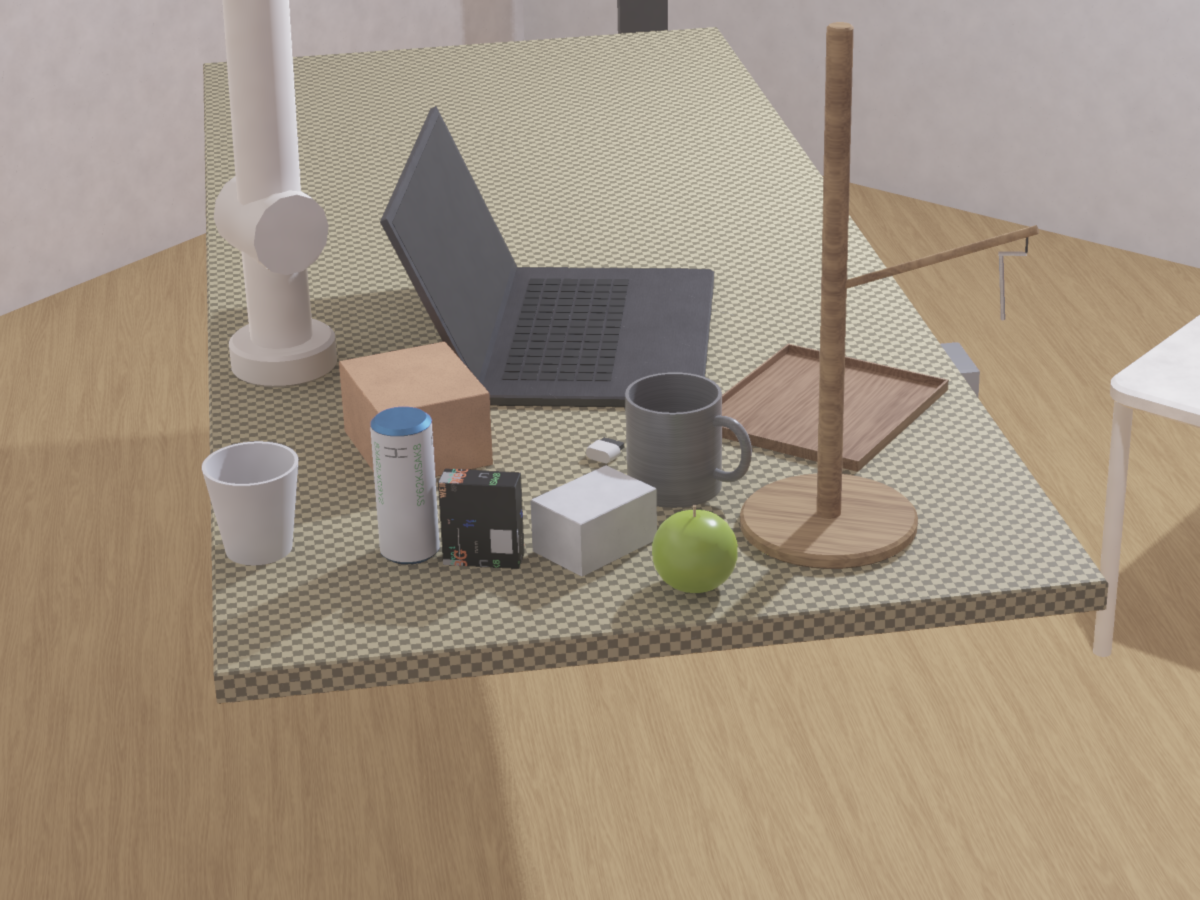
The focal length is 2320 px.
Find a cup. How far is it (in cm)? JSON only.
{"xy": [253, 499], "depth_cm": 201.5}
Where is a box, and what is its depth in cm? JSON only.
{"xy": [426, 390], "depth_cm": 219.0}
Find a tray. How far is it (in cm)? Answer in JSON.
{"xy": [793, 405], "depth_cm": 231.0}
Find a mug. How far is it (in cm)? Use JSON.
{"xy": [680, 438], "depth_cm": 210.0}
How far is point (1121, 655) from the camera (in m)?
3.57
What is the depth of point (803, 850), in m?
3.15
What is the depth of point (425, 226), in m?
2.35
